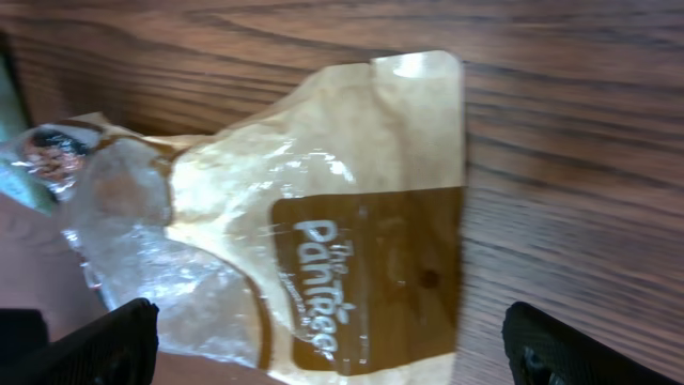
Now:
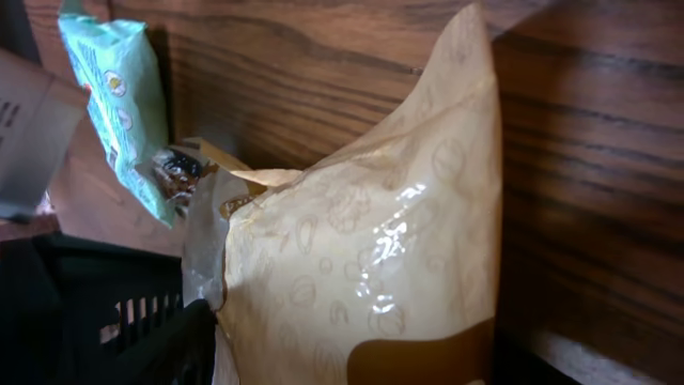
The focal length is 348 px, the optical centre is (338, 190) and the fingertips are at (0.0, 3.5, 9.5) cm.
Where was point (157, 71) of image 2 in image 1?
[5, 70]
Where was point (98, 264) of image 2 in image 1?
out of view
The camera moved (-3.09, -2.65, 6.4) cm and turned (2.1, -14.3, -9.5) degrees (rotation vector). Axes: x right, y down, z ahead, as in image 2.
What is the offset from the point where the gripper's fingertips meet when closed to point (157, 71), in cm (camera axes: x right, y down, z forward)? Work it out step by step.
Same point in image 1: (5, 70)
Lens distortion: small
Corrected for the turn = (5, 70) rotated by (-2.1, 14.3, 9.5) degrees = (162, 65)
Shift in y = 65 - 71 = -6 px, too small to triangulate
Depth by eye ≈ 18.0 cm
Right of the camera ≈ -9.5 cm
Down from the camera ≈ -6.3 cm
Offset = (right, down, depth) - fingertips = (-9.5, -6.3, 18.0) - (0.0, 3.5, 9.5) = (-9.5, -9.8, 8.5) cm
Between the fingers? no
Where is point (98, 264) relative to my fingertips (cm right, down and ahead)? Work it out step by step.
Same point in image 1: out of view, so can't triangulate
Depth by eye ≈ 12.3 cm
Right of the camera = (x - centre x) * depth / focal length = (98 - 338) * 12.3 / 348 = -8.5 cm
Down from the camera = (y - centre y) * depth / focal length = (264 - 190) * 12.3 / 348 = 2.6 cm
Offset = (right, down, depth) - fingertips = (-8.5, 2.6, 12.3) - (0.0, 3.5, 9.5) = (-8.5, -0.9, 2.8) cm
Between the fingers? no
